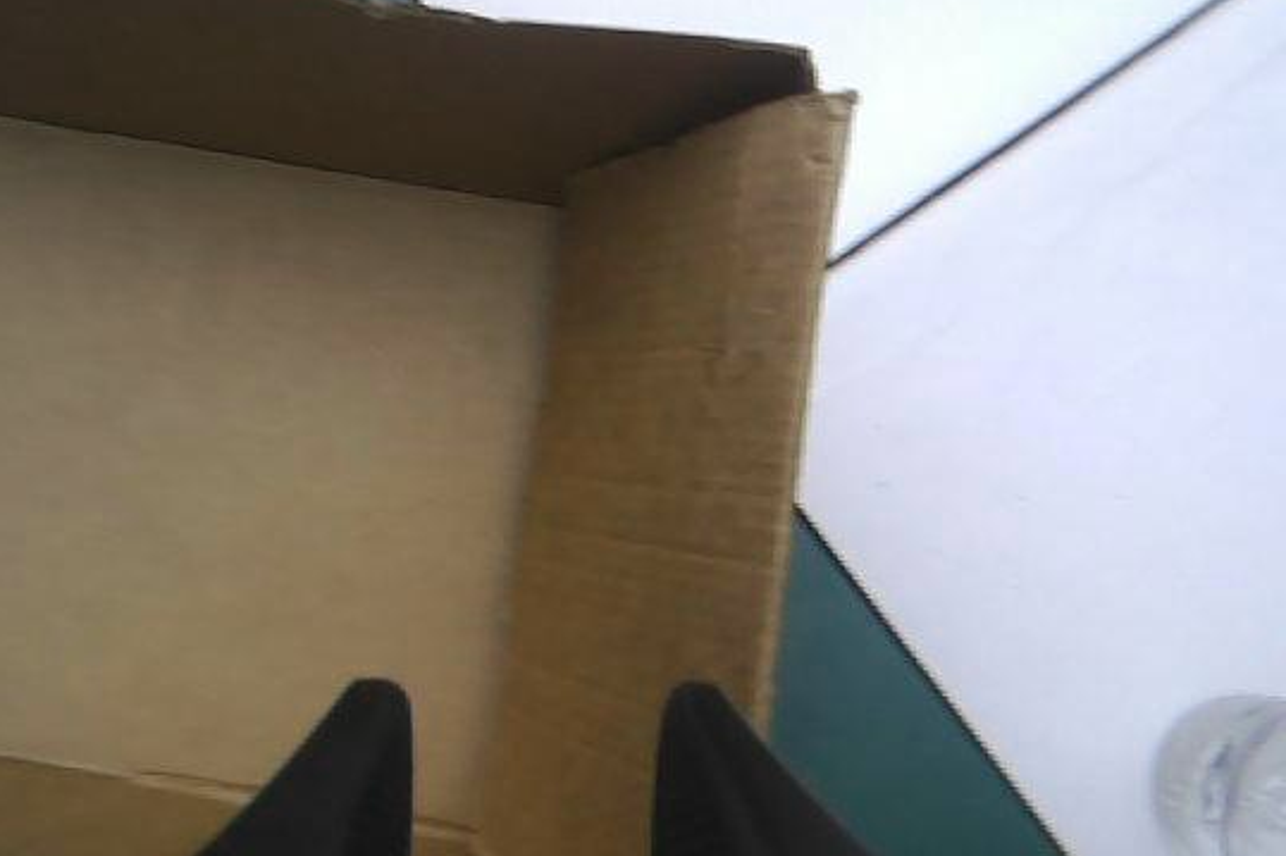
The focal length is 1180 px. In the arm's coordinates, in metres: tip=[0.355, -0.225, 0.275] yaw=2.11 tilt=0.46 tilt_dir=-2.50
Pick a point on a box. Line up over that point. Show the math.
Box: at (249, 344)
Where the gripper would land: (556, 643)
Gap right in the image ≈ -0.088 m
Gap up in the image ≈ 0.082 m
Image right, in the arm's axes = (cos(yaw), sin(yaw)) = (cos(2.11), sin(2.11)) = (-0.513, 0.858)
Image up, in the arm's axes = (-sin(yaw), cos(yaw)) = (-0.858, -0.513)
Move = gap right · image right + gap up · image up = -0.088 · (-0.513, 0.858) + 0.082 · (-0.858, -0.513) = (-0.025, -0.118) m
Goal = tip + move = (0.355, -0.225) + (-0.025, -0.118) = (0.330, -0.343) m
Length of the move = √((-0.025)² + (-0.118)²) = 0.121 m
Lined up to begin with (within 0.02 m)? 0.121 ≥ 0.02, so no
